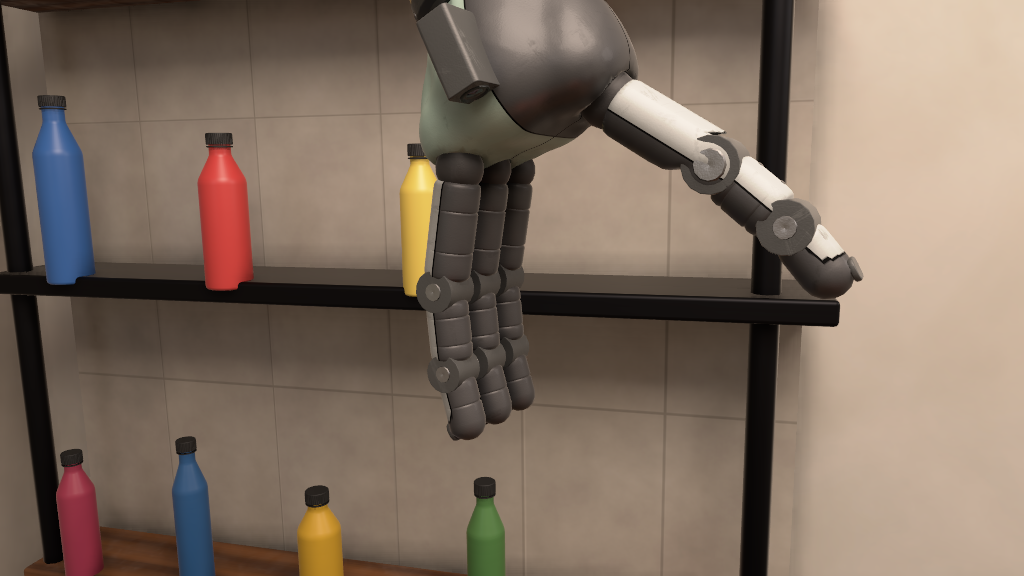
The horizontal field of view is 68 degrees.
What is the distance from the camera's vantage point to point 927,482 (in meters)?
1.10

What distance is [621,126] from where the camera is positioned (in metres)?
0.28

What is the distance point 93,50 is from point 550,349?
91.9 centimetres

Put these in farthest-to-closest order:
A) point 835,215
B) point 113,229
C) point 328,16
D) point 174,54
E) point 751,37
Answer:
point 113,229 → point 174,54 → point 328,16 → point 835,215 → point 751,37

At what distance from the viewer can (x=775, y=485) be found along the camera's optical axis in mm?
1101

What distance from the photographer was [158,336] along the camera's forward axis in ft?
4.38

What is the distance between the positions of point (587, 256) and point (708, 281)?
0.19 m

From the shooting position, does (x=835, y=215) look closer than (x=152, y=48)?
Yes

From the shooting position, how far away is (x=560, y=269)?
44.44 inches

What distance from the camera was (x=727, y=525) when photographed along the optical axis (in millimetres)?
1129

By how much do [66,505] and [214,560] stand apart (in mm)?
249

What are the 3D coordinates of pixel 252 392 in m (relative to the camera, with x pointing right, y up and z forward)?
(-0.449, -0.181, 1.303)

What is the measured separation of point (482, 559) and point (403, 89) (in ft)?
2.28

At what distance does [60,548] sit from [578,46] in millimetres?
1392

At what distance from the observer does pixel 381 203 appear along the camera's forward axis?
46.63 inches

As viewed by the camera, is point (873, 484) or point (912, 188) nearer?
point (912, 188)

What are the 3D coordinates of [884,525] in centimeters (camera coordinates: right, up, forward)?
(55.9, -35.6, 112.9)

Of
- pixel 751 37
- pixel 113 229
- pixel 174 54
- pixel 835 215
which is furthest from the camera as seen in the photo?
pixel 113 229

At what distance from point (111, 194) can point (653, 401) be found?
0.98 metres

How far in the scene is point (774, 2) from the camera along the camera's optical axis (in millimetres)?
855

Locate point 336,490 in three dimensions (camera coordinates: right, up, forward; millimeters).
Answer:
(-301, -348, 1293)

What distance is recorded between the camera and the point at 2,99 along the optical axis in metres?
1.16

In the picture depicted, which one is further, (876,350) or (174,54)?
(174,54)
